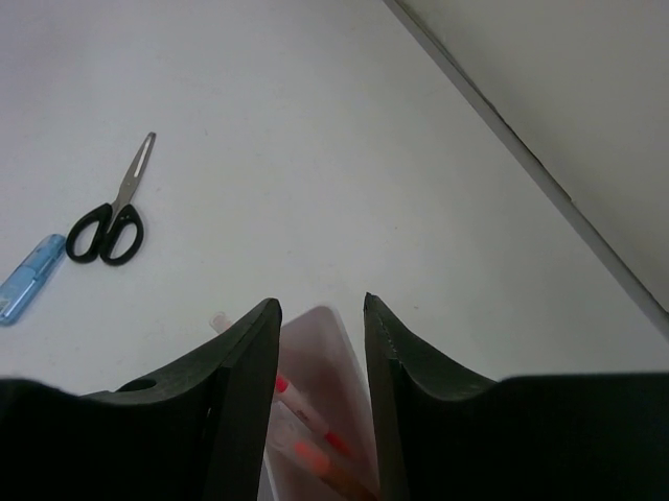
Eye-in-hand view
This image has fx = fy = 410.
Input: Could you check which is nearer to the camera, the spot at pixel (247,413) or the spot at pixel (113,264)?
[A] the spot at pixel (247,413)
[B] the spot at pixel (113,264)
Output: [A]
Input: How far does the spot at pixel (26,18) lie from the point of view of this shot?
[A] 21.2 inches
[B] 34.4 inches
Output: [A]
Input: How far off is the spot at pixel (26,18) from the spot at pixel (345,161)?
[A] 12.8 inches
[B] 19.2 inches
Output: [B]
